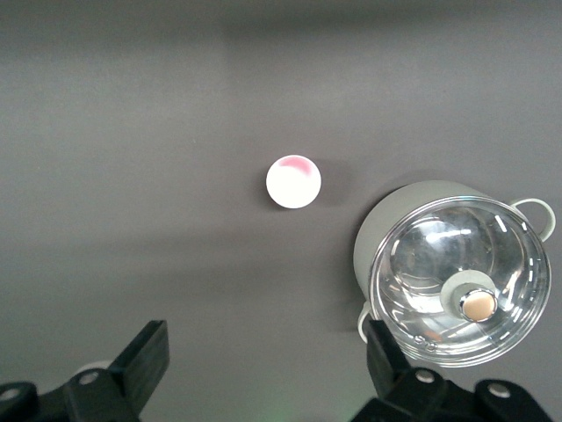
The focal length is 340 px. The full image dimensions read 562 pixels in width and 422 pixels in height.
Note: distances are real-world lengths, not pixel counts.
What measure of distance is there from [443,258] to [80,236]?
0.613 m

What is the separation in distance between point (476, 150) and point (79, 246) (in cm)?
69.3

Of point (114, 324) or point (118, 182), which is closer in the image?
point (118, 182)

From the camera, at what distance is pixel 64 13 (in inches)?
20.06

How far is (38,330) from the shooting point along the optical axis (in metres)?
0.639

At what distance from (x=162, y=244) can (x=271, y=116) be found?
0.289 m

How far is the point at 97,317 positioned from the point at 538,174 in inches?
31.96

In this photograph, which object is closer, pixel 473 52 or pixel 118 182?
pixel 473 52

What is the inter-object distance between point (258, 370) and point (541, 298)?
481 mm

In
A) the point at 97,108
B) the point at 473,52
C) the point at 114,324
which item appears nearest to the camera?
the point at 473,52

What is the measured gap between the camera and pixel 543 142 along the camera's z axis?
0.536 meters

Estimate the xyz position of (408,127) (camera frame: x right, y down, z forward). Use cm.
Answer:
(19.9, -13.5, 53.7)

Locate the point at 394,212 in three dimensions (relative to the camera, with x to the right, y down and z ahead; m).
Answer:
(0.160, 0.000, 0.487)

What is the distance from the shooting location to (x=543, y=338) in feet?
2.028

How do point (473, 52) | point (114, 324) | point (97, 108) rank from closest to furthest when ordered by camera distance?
point (473, 52), point (97, 108), point (114, 324)

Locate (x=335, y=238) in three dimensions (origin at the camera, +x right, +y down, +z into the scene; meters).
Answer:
(0.090, 0.045, 0.585)

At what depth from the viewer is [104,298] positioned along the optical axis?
62.2 centimetres

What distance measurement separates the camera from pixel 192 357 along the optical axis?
647mm

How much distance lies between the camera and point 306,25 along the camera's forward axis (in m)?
0.506

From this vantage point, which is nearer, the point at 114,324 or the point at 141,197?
the point at 141,197

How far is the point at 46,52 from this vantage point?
20.58 inches

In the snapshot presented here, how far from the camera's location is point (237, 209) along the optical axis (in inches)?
22.69

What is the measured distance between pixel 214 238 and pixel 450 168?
16.11 inches
